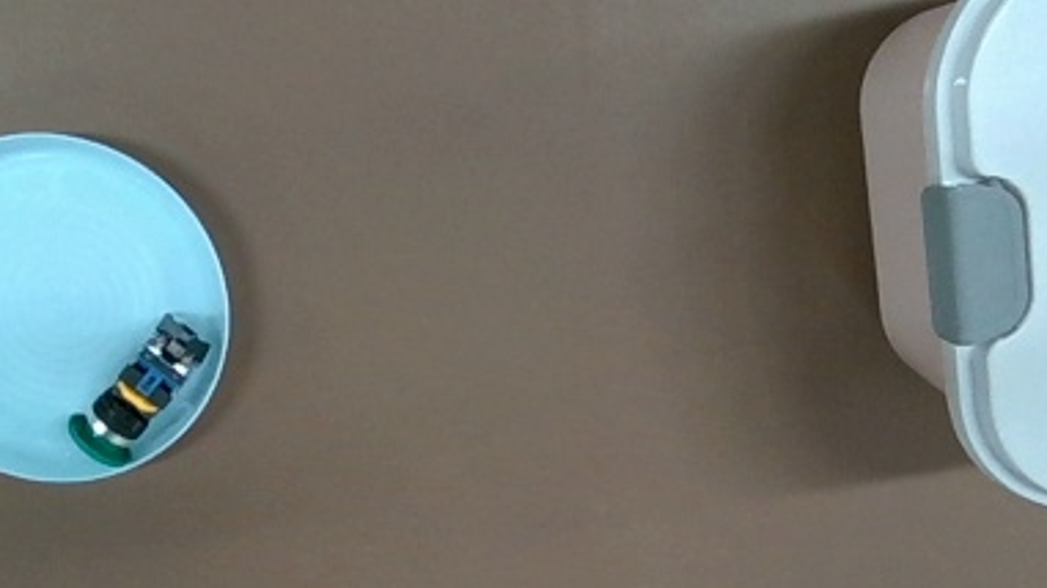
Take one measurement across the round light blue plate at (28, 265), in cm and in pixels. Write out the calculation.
Real size ~ 18.3 cm
Opposite edges: (50, 136), (50, 479)
Size in the image = 479 - 136 = 343 px
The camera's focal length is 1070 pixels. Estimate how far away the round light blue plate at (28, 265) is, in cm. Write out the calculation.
Distance from the camera = focal length * real size / size in the image = 1070 * 18.3 / 343 = 57.1 cm
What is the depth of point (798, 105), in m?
0.555
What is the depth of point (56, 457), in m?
0.578
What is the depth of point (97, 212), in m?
0.559
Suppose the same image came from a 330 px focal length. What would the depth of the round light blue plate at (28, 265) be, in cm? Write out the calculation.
Distance from the camera = focal length * real size / size in the image = 330 * 18.3 / 343 = 17.6 cm
